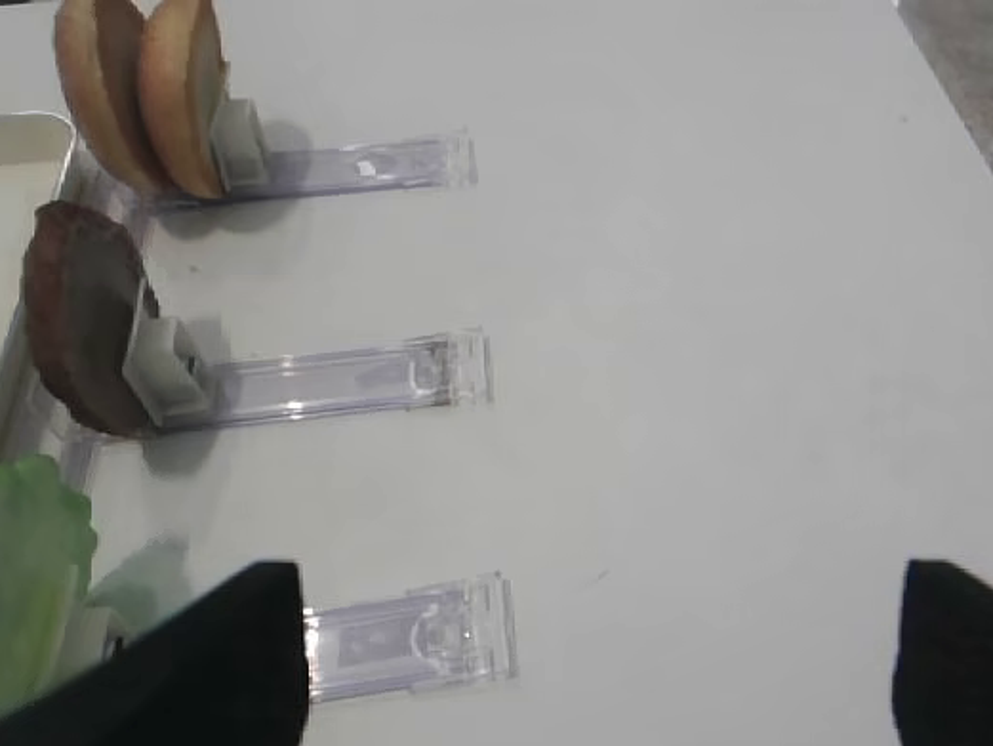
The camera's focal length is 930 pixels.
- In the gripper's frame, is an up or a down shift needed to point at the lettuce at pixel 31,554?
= down
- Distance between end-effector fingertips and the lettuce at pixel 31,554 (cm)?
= 24.3
